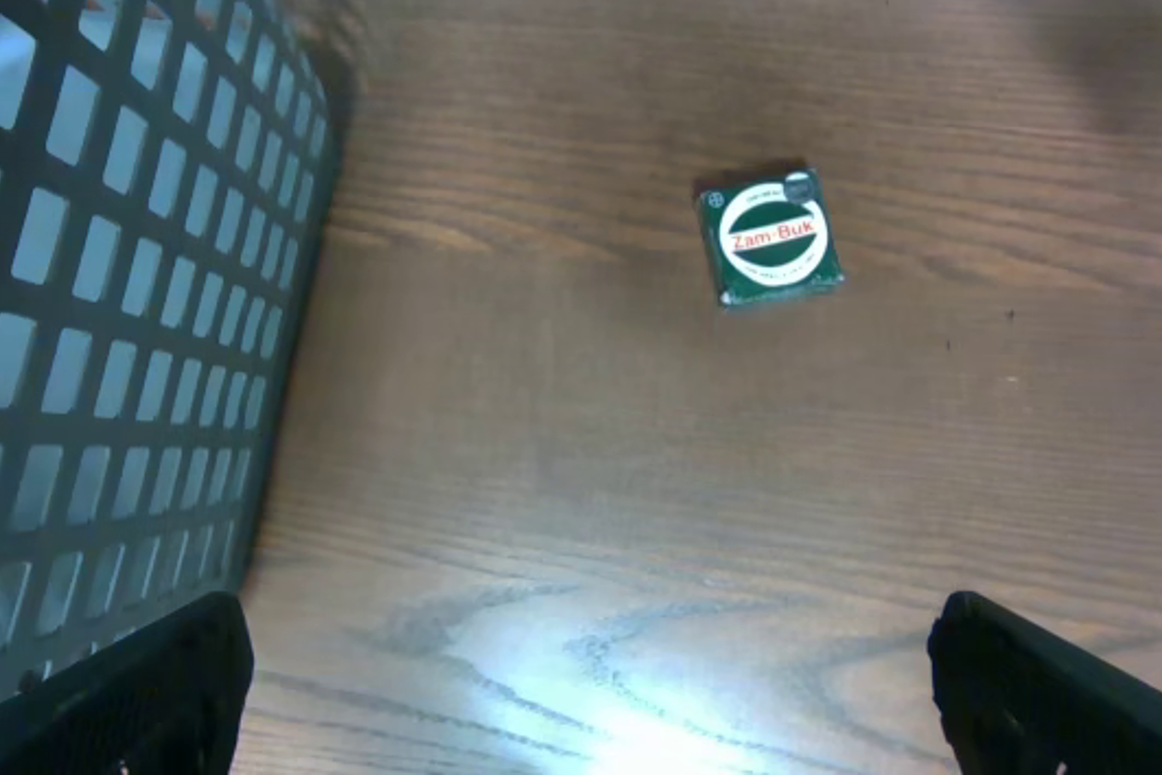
### For my lab report, what is the width of the green tin? In mm, please.
65 millimetres.

### How much distance separates the camera from the green tin? In mm, please.
376 millimetres.

